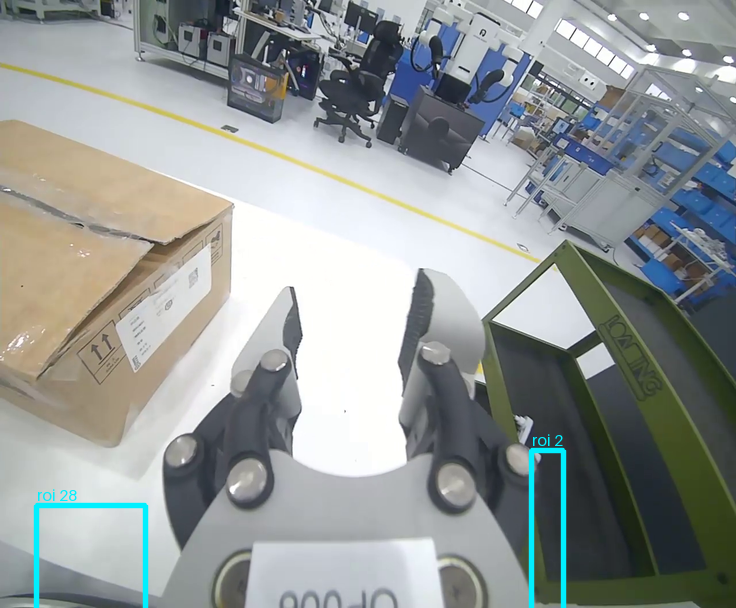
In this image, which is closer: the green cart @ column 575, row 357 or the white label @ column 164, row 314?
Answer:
Looks like the white label.
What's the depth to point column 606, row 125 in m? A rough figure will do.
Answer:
4.3 metres.
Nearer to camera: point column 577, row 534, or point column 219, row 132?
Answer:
Should be point column 577, row 534.
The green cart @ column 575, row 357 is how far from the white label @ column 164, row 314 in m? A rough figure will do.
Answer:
About 1.1 metres, straight-line.
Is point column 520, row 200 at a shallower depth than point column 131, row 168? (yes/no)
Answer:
no
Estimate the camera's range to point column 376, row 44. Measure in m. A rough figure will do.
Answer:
2.5 metres.
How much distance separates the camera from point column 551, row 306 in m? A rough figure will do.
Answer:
2.1 metres, roughly.
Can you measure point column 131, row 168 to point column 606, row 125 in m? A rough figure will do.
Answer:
About 6.7 metres, straight-line.
